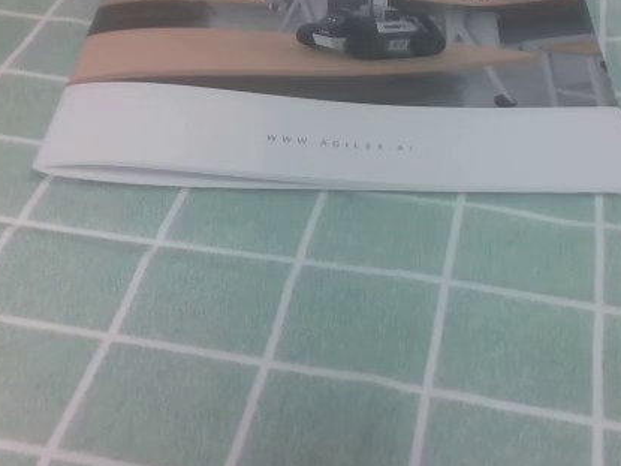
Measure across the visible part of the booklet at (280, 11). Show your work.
Actual size ≈ 20.9 cm
Endpoints: (99, 8), (590, 18)
Size in pixels = √((590 - 99)² + (18 - 8)²) = 491 px
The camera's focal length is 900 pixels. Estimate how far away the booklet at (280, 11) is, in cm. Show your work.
Depth = focal length · actual size / size in pixels = 900 · 20.9 / 491 = 38.3 cm
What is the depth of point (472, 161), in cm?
32.5
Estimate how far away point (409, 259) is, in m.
0.29
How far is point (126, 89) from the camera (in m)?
0.34
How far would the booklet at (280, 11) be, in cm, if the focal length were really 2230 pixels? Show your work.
Depth = focal length · actual size / size in pixels = 2230 · 20.9 / 491 = 94.9 cm
